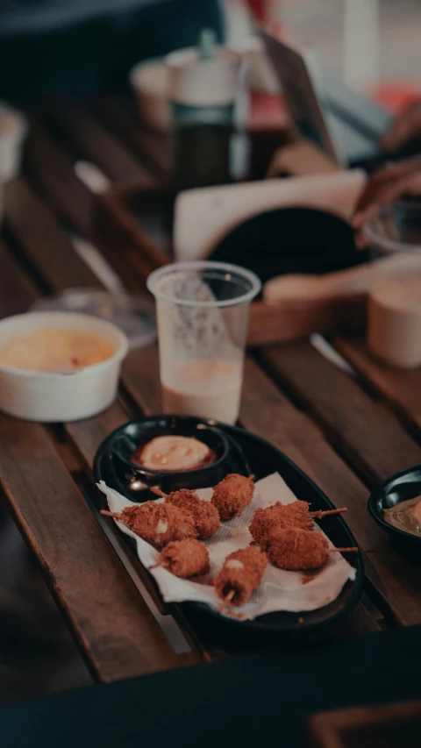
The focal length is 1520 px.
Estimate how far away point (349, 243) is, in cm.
138.9
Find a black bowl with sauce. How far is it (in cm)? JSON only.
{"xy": [164, 479], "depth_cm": 108.8}
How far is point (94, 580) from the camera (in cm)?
101.2
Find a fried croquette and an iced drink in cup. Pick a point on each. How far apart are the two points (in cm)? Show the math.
Fried croquette: at (284, 518), depth ≈ 101.5 cm
Iced drink in cup: at (202, 336), depth ≈ 119.5 cm
Offset in the image plane ≈ 13.8 cm
Depth offset = 119.5 - 101.5 = 18.0 cm
Total distance = sqrt(offset in the image plane^2 + depth offset^2) = sqrt(13.8^2 + 18.0^2) = 22.7 cm
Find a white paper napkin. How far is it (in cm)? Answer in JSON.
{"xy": [234, 539], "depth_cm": 103.6}
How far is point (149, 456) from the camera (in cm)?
111.3
